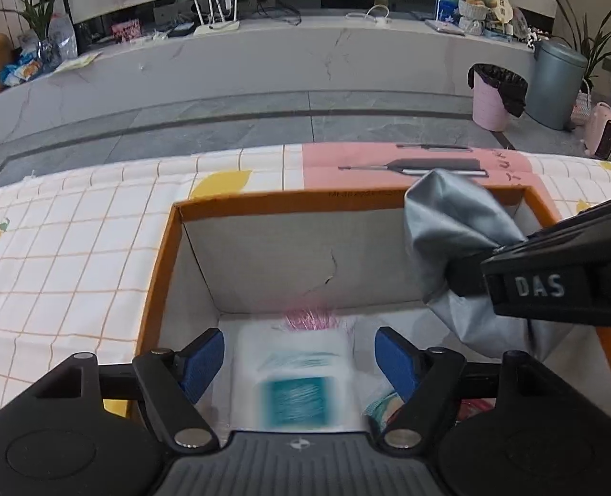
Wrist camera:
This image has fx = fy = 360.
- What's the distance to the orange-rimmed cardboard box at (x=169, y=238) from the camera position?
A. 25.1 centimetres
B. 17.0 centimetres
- B
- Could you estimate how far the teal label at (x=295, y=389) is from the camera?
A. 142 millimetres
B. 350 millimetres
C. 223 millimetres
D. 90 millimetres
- C
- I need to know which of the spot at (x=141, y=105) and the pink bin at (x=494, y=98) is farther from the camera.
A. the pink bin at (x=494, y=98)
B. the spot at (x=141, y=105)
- B
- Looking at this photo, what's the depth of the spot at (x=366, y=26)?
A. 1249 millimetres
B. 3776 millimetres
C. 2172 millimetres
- A
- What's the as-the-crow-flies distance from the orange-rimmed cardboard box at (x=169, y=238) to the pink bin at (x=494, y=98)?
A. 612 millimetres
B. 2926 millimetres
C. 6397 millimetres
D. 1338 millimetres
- D
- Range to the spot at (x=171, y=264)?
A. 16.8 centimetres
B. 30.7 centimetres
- A
